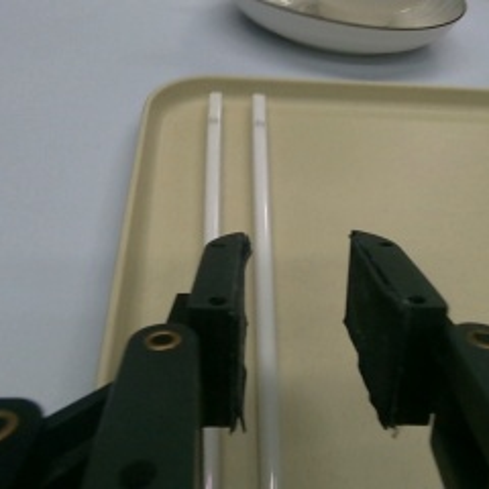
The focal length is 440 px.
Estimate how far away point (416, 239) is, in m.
0.179
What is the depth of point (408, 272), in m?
0.083
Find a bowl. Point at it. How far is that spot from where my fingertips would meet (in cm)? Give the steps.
Where the fingertips would meet: pixel (290, 274), depth ≈ 11.4 cm
Bowl: pixel (341, 25), depth ≈ 26.4 cm
Ahead = object depth - fingertip depth = 26.4 - 11.4 = 15.0 cm
Right of the fingertips ≈ 4.3 cm
Down from the fingertips ≈ -13.9 cm
Straight-line distance = √(ahead² + right² + down²) = √(15.0² + 4.3² + (-13.9)²) = 20.9 cm
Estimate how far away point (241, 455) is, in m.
0.117
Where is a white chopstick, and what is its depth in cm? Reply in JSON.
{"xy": [265, 310], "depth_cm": 14.7}
